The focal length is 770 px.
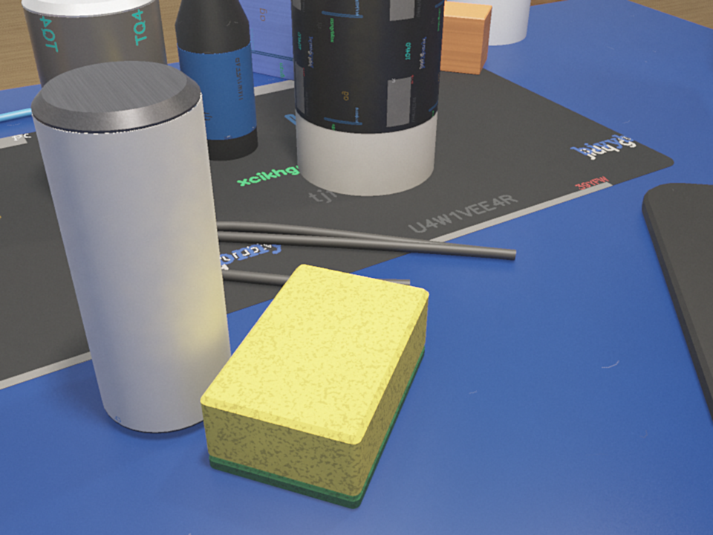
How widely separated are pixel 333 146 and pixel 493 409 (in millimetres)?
199

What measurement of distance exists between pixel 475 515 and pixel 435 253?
0.543ft

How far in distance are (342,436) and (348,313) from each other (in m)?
0.065

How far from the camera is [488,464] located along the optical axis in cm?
29.2

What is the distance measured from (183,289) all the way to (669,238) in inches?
10.43

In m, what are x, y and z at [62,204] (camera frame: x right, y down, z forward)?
(-0.095, -0.020, 0.249)

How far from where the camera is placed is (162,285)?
0.263 m

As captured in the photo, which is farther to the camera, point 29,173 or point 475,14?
point 475,14

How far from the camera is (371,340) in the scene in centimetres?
29.6

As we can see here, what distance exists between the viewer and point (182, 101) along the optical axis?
24.2 centimetres

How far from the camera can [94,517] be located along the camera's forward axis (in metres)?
0.271

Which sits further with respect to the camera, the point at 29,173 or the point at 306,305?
the point at 29,173

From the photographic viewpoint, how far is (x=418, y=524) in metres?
0.269

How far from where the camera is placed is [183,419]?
0.298 m

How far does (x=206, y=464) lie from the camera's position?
29.1 cm

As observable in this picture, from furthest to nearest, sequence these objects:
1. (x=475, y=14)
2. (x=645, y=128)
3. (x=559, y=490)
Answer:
(x=475, y=14)
(x=645, y=128)
(x=559, y=490)

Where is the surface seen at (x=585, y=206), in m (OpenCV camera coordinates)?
(0.135, -0.036, 0.455)
